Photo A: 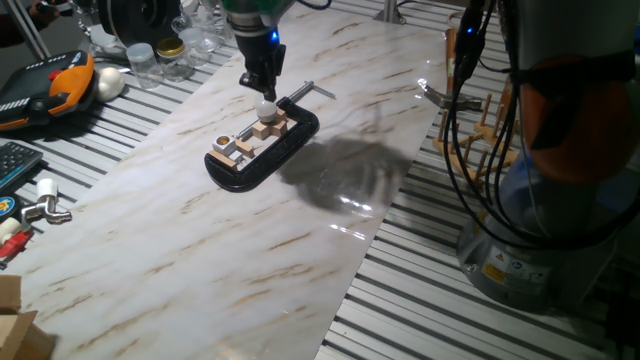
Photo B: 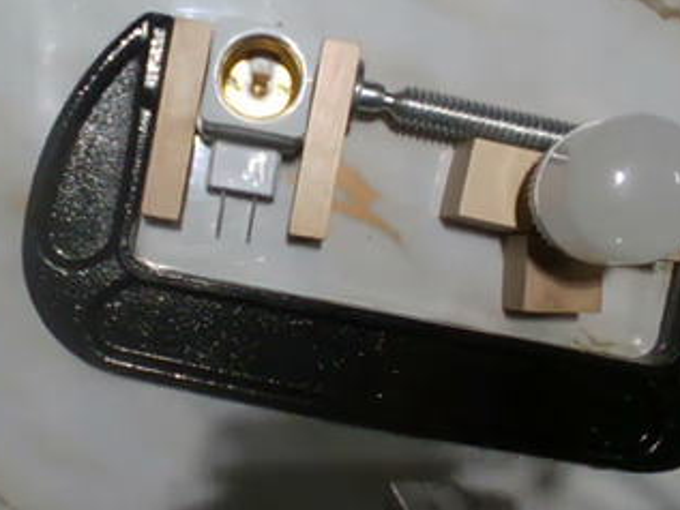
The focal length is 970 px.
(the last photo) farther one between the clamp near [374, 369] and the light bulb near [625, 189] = clamp
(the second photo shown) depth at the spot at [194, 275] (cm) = 39
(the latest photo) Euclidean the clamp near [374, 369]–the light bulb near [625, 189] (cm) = 12
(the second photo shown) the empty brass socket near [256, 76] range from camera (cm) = 36
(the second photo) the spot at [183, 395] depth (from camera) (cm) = 38
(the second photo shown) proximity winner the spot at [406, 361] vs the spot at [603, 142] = spot at [603, 142]
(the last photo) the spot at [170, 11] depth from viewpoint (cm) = 38
